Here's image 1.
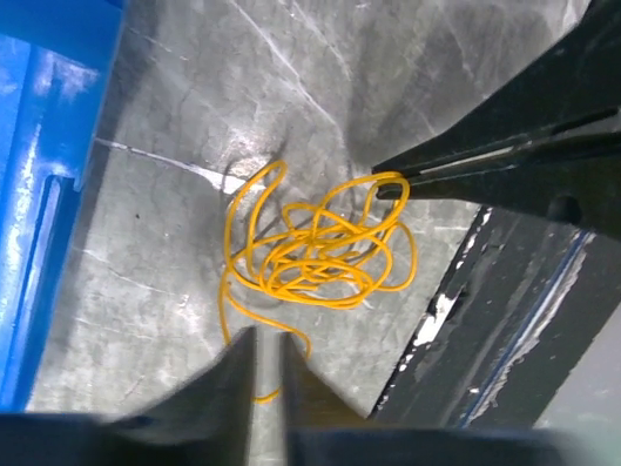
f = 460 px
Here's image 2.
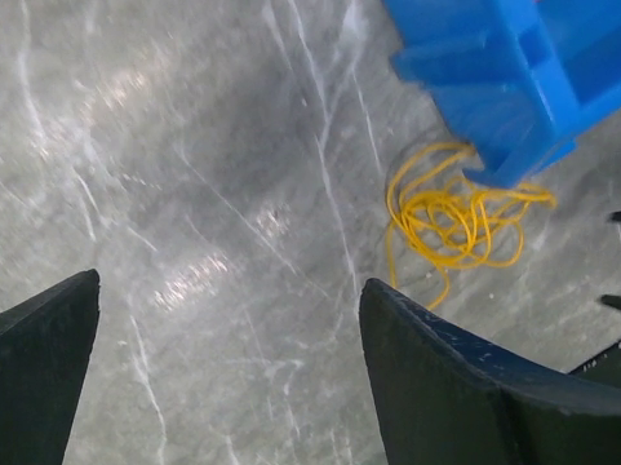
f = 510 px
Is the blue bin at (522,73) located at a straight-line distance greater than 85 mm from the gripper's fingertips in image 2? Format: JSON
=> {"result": true}
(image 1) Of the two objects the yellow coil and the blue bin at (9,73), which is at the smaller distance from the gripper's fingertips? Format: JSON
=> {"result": "yellow coil"}
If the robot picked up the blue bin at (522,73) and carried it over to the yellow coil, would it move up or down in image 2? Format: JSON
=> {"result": "down"}
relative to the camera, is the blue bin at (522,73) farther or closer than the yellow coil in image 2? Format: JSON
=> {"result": "closer"}
